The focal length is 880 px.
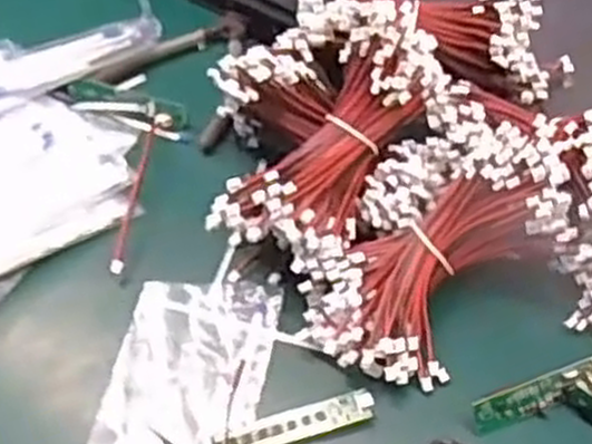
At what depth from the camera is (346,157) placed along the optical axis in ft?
1.699

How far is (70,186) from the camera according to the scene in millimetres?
569

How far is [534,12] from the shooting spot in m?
0.556

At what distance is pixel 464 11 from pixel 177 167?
0.214 m

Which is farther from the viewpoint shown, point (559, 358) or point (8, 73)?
point (8, 73)

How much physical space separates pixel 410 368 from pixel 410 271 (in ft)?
0.175

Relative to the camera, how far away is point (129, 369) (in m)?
0.506

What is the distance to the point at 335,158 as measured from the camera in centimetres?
51.4

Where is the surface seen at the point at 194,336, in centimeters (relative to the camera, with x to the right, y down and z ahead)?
(-5.4, 6.5, 51.0)

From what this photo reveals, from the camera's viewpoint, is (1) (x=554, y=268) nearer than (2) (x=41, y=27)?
Yes

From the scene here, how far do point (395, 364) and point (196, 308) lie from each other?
0.121 metres

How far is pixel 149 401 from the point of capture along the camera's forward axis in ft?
1.611

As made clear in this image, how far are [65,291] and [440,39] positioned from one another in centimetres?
27.7

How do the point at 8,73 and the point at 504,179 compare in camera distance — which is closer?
the point at 504,179

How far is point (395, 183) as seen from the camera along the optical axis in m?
0.515

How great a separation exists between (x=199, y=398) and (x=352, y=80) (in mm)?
198

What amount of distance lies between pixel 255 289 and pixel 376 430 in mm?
113

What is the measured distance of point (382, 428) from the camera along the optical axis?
0.470 meters

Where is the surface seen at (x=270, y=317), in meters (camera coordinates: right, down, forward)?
(-0.013, 0.055, 0.516)

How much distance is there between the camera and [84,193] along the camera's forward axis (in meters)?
0.568

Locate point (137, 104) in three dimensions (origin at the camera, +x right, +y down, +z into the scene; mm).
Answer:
(-101, -78, 626)
